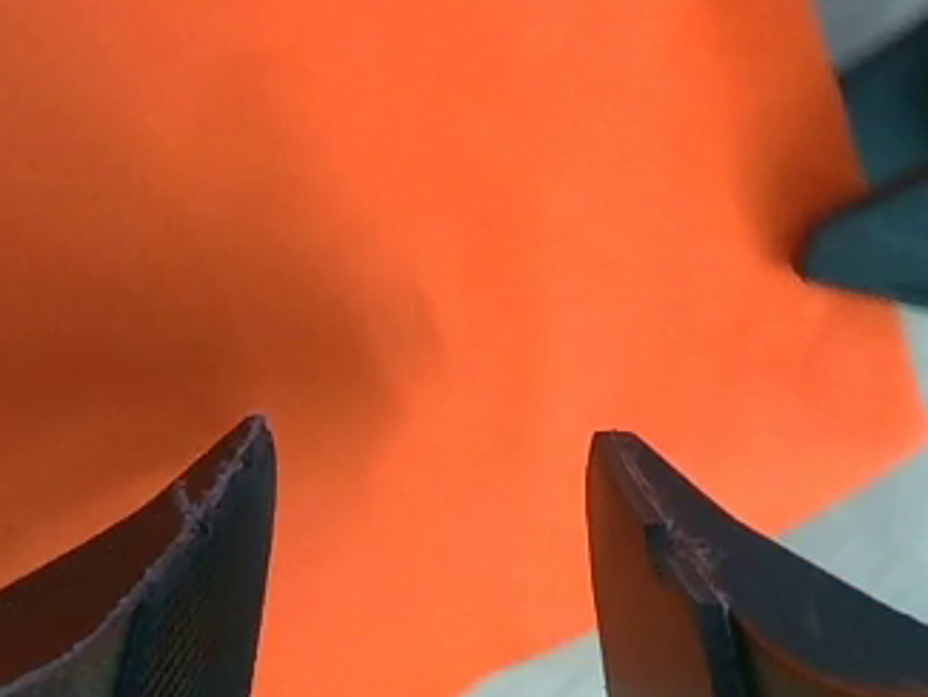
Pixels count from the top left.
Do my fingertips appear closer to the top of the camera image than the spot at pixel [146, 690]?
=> Yes.
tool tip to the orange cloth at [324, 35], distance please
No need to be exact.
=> About 63 mm.
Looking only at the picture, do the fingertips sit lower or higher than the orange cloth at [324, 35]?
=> Lower.
